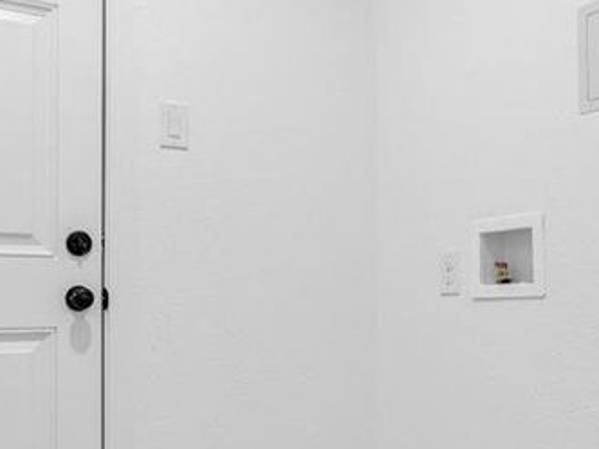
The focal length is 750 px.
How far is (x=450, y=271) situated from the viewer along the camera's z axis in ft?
6.88

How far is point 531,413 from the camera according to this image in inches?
70.3

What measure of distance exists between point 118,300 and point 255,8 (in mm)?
953

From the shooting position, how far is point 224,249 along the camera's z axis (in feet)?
7.05

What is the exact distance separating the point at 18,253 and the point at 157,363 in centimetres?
46

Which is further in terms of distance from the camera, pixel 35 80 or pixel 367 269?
pixel 367 269

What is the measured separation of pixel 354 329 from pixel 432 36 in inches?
35.6

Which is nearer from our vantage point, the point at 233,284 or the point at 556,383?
the point at 556,383

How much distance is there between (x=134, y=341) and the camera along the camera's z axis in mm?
1978

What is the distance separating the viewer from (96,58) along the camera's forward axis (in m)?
2.02

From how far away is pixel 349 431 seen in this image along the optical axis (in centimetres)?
230

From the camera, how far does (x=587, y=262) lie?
168 cm

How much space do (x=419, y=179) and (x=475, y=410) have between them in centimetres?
71

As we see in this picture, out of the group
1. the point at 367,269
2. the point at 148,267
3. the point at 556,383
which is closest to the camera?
the point at 556,383

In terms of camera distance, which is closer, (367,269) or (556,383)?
(556,383)

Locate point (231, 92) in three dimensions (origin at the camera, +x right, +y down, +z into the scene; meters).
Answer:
(-0.19, -0.37, 2.21)

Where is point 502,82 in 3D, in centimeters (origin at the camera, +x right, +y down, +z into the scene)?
(52, -36, 198)

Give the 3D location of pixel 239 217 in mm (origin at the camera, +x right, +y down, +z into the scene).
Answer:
(-174, -13, 2183)

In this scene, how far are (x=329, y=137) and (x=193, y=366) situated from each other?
0.83m

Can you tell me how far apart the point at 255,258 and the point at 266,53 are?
61cm

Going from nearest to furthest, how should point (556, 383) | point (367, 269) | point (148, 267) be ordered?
point (556, 383) → point (148, 267) → point (367, 269)

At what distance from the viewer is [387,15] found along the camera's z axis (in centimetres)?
246

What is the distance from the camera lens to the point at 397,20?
7.89 feet
